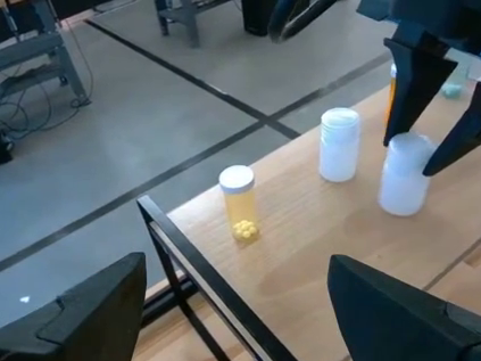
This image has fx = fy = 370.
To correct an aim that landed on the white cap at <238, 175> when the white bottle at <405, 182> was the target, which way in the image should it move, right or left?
Right
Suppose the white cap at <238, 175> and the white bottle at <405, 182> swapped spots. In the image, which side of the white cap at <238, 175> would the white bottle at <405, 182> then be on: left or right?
Left
